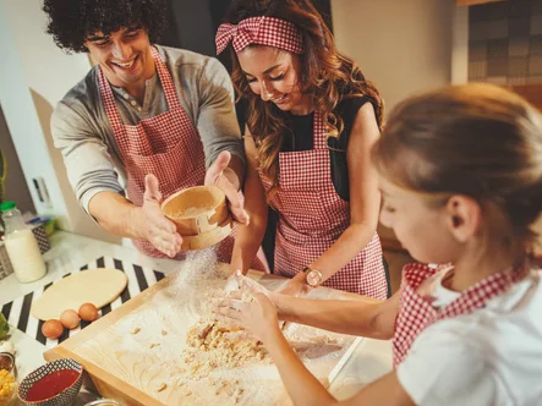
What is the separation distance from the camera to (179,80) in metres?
1.72

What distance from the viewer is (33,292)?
1.81 metres

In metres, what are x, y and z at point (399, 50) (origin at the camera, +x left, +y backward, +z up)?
(-0.93, -3.16, 1.10)

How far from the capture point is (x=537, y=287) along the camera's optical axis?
2.26 feet

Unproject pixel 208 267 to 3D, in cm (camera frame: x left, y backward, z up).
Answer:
(23, -163, -24)

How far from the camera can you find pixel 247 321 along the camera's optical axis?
1049mm

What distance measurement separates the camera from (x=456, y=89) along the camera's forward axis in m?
0.65

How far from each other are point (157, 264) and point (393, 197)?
1346mm

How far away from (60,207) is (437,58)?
2634 mm

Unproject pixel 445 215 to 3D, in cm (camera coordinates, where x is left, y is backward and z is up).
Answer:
(-27, -66, -2)

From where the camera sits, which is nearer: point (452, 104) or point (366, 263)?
point (452, 104)

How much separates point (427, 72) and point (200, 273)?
93.1 inches

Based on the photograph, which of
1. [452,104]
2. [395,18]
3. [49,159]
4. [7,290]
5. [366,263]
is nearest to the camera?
[452,104]

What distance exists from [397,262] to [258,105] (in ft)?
7.75

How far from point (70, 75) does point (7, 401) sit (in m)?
1.72

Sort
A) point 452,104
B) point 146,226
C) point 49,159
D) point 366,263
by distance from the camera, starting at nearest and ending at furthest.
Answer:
point 452,104 → point 146,226 → point 366,263 → point 49,159

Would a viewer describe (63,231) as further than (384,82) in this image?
No

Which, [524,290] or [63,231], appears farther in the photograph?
[63,231]

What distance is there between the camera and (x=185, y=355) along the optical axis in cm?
119

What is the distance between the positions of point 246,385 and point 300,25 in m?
1.01

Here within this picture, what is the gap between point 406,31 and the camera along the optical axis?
3078mm

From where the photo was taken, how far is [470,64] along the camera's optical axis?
291cm

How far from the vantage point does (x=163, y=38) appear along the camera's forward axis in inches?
98.3
